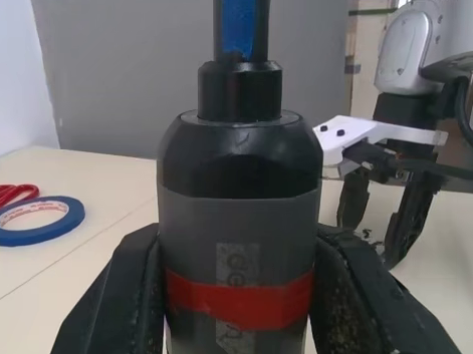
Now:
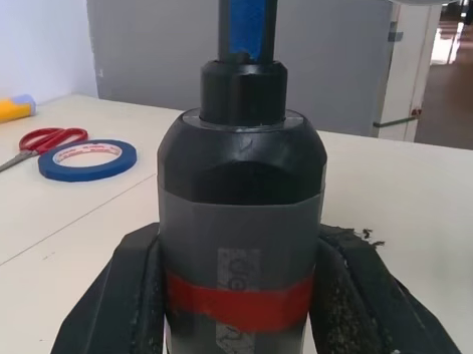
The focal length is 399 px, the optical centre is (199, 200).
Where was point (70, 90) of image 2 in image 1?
[30, 141]
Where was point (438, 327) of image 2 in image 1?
on the gripper
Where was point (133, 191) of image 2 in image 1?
[76, 253]
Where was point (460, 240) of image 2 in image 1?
hidden
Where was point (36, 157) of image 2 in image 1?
out of view
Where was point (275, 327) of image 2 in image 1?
on the gripper
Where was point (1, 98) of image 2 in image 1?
out of view
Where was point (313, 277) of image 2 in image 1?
on the gripper
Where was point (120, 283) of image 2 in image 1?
on the gripper
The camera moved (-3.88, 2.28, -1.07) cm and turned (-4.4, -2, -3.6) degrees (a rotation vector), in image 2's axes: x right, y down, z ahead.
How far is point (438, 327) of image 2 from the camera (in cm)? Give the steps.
Same point in image 1: it moves with the camera, so can't triangulate
Estimated depth ≈ 6.2 cm
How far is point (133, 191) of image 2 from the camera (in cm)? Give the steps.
Same point in image 1: (76, 253)
Lens distortion: small
Corrected for the turn = (76, 253) rotated by (4.4, 2, 3.6) degrees = (90, 214)
Parallax in x = 90 - 133 = -43 px
Pixels from centre = 90 - 199 = -109 px
Depth = (focal length · move right - pixels from centre · move ahead) / parallax = (399 · (-3.88) - (-109) · (-1.07)) / (-43) = (-1548.12 - 116.63) / (-43) = -1664.75 / (-43) = 38.7 cm
